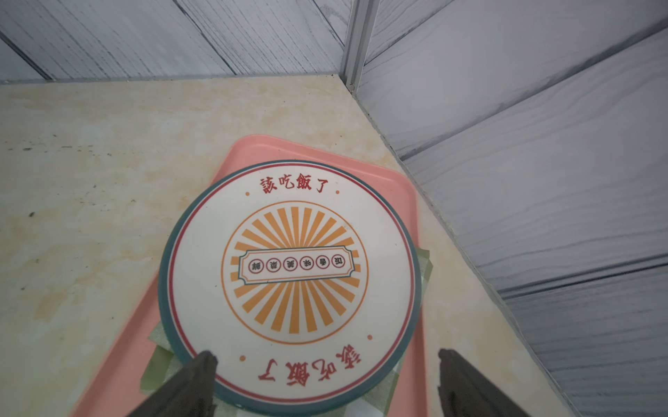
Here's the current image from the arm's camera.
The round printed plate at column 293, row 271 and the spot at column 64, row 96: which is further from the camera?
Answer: the spot at column 64, row 96
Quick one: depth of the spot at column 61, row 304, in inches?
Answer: approx. 6.6 inches
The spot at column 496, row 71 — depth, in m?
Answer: approx. 0.257 meters
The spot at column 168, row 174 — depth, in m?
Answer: approx. 0.243 meters
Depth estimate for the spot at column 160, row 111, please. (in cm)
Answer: approx. 29.1 centimeters
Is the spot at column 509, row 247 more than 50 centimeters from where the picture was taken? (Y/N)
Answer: N
